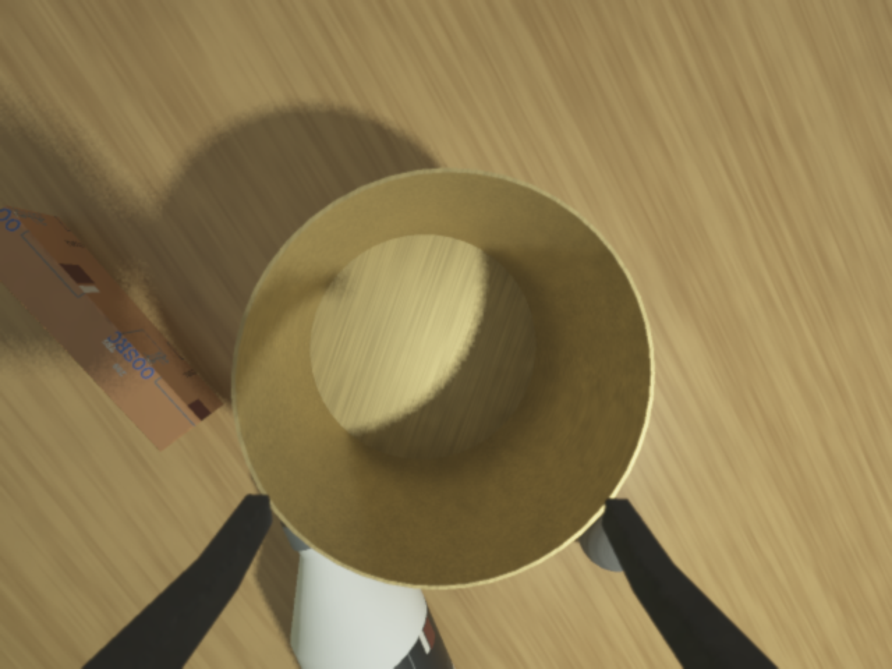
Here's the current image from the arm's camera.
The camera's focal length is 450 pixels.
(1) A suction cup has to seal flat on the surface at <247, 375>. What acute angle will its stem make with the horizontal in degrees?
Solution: 2°
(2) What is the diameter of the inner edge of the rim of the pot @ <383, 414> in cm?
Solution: 14.7 centimeters
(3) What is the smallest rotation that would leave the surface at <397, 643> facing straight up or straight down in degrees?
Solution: 36°
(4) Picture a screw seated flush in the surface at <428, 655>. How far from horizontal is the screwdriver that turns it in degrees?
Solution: 32°
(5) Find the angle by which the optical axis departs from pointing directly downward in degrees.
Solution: 10°
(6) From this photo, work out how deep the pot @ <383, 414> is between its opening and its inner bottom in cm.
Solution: 10.1 centimeters
